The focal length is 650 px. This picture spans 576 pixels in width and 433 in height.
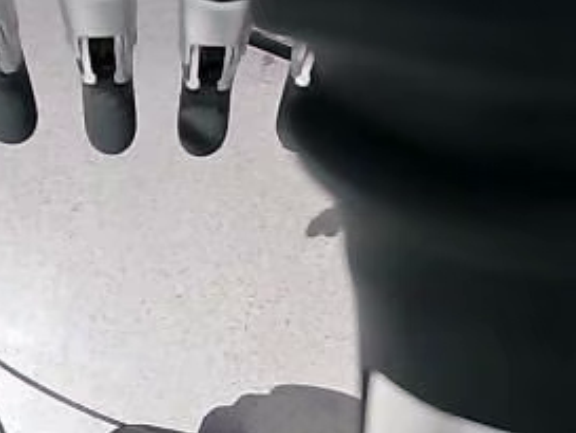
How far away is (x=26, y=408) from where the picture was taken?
0.546 m

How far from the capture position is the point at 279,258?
2.095 ft

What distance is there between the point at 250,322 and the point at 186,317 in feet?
0.201

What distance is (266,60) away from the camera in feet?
2.245

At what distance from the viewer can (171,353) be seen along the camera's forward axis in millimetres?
590

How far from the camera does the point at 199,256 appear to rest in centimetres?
62.0

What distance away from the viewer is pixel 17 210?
1.939 ft

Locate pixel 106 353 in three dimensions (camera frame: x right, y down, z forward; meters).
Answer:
(-0.169, 0.127, 0.576)

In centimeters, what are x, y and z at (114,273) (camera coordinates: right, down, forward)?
(-16.5, 5.2, 59.7)

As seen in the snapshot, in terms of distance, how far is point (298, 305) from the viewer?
632 mm

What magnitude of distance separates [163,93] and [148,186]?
0.095 metres

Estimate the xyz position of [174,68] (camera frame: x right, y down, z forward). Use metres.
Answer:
(-0.116, -0.146, 0.660)

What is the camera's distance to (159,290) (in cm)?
60.3

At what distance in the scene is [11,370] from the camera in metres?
0.552
